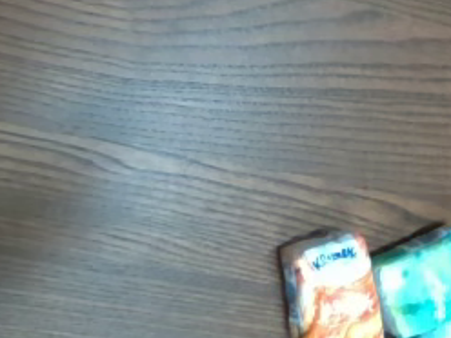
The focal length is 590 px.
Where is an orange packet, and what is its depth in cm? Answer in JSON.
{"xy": [330, 288], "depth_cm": 36.1}
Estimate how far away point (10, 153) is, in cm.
35.0
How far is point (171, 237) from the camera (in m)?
0.372
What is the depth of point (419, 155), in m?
0.406
